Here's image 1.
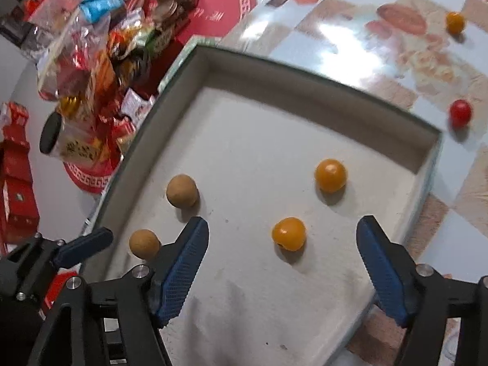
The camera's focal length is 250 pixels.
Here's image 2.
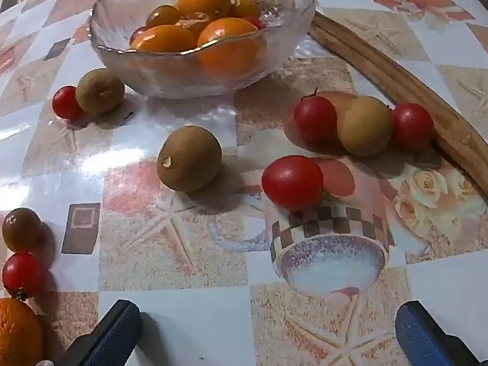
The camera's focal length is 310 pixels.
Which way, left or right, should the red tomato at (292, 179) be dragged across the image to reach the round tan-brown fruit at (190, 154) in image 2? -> left
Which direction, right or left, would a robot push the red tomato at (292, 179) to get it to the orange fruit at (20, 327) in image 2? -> left
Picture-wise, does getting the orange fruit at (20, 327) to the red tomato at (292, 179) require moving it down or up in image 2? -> up
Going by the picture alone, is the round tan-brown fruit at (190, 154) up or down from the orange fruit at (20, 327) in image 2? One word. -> up
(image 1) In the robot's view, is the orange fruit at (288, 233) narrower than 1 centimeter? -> no
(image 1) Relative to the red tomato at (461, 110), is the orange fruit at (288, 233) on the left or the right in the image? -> left
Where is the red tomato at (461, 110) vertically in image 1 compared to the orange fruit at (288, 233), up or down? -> up
